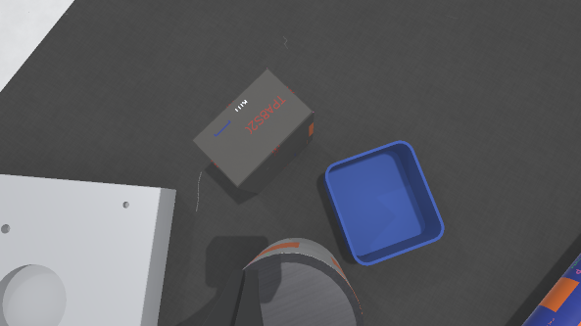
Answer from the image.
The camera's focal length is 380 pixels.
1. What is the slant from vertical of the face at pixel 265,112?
approximately 90 degrees
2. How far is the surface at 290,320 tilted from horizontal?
approximately 0 degrees
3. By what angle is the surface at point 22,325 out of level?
approximately 0 degrees
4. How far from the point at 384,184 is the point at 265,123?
approximately 13 cm
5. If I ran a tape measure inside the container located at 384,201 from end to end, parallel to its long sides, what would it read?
approximately 7 cm
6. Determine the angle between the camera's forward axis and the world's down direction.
approximately 7 degrees
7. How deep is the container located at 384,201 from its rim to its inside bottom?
approximately 4 cm
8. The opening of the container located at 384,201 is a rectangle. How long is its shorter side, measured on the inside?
approximately 6 cm
